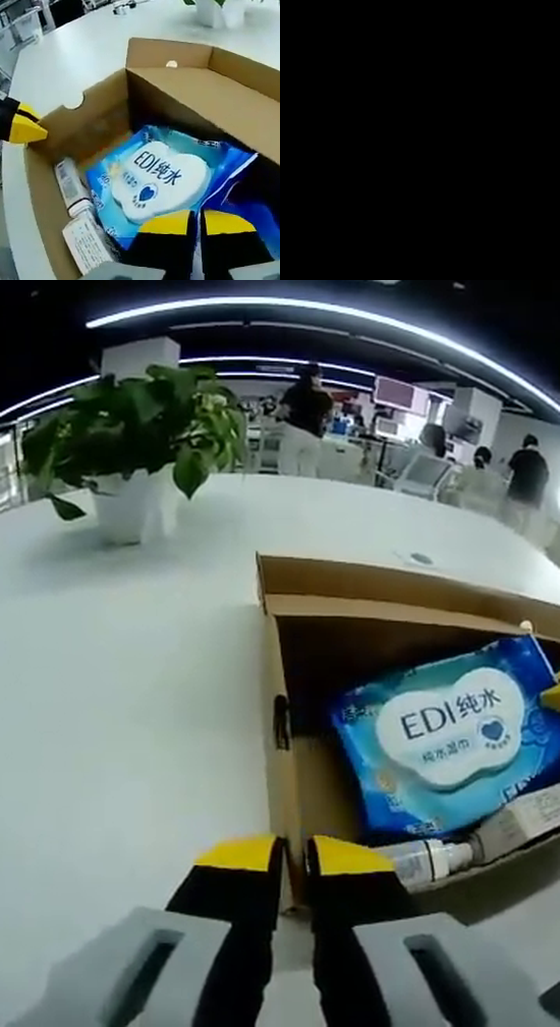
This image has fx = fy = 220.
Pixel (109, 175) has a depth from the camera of 202 millimeters.
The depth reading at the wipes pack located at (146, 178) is 163 millimeters.
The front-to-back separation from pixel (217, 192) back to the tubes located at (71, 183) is 118 millimeters.
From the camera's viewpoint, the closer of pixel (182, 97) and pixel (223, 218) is pixel (223, 218).
